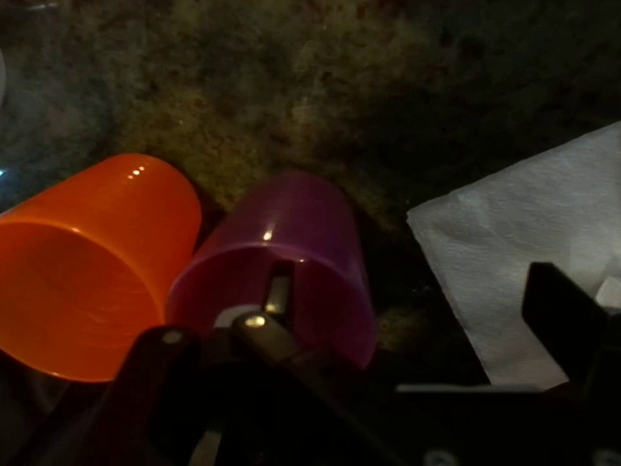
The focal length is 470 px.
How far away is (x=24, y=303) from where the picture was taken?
192 mm

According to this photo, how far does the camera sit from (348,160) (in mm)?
225

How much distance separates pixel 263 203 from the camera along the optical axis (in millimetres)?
193

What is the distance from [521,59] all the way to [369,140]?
0.071 meters

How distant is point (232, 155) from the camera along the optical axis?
22.9 centimetres

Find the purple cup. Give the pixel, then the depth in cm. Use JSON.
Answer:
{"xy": [319, 240], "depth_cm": 16.5}

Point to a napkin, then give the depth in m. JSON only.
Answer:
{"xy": [516, 246], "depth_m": 0.238}

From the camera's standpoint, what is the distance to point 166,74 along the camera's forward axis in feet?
0.695

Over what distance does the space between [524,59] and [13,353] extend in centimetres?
23.6

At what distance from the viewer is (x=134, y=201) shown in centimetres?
18.6

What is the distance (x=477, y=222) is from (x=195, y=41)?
15.5cm

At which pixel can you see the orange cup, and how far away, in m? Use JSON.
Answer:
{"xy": [90, 259], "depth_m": 0.224}

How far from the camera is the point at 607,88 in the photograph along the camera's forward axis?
0.648 ft

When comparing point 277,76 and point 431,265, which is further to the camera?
point 431,265

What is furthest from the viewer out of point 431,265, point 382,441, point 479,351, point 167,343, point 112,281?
point 479,351

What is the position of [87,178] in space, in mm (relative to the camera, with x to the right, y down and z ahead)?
(-90, -22, 193)

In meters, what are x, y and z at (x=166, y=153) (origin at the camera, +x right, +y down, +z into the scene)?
(-0.070, -0.039, 0.231)

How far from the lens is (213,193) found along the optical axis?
240 mm

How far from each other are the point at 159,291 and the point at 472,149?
5.85 inches

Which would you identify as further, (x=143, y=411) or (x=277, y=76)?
(x=277, y=76)
